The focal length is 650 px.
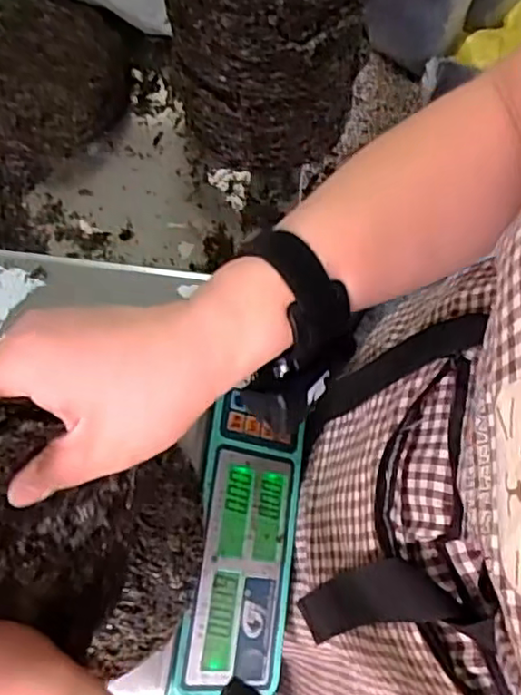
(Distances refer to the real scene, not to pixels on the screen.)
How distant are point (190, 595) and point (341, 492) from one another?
0.136 metres

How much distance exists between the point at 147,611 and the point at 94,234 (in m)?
0.462

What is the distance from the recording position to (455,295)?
1.330ft

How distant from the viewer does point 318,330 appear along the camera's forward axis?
31.6cm

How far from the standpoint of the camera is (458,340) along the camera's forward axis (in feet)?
1.144

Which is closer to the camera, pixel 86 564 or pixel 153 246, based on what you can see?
pixel 86 564

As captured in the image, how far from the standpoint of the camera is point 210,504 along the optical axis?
1.692ft

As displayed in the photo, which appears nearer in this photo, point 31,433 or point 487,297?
point 31,433

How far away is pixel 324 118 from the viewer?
734mm

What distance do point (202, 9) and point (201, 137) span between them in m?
0.206

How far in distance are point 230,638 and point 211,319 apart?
319mm

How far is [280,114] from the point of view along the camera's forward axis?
0.700 metres

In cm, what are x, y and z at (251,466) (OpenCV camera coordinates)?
(-0.7, 10.0, 54.6)

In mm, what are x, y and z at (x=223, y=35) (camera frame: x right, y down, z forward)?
(-35, -297, 612)

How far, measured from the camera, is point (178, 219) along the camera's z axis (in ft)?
2.552

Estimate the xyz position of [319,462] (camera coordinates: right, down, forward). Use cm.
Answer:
(4.4, 8.5, 48.1)

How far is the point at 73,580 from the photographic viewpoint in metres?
0.365

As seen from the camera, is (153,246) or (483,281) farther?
(153,246)

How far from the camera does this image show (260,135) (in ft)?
2.391

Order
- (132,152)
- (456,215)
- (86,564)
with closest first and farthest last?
(456,215)
(86,564)
(132,152)

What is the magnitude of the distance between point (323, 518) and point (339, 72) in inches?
18.70

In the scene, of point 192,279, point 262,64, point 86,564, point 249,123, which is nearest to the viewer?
point 86,564

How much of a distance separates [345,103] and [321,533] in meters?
0.524
